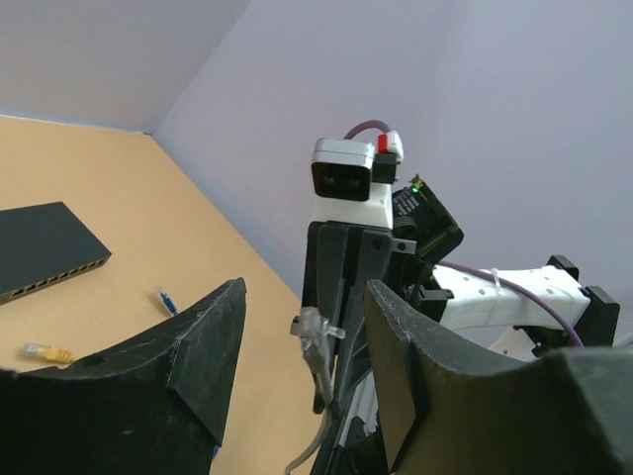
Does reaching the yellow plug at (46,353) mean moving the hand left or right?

It's left for the yellow plug at (46,353).

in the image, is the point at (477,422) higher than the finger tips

No.

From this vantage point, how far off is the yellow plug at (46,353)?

38.5 centimetres, roughly.

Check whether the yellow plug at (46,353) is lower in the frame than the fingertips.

Yes.

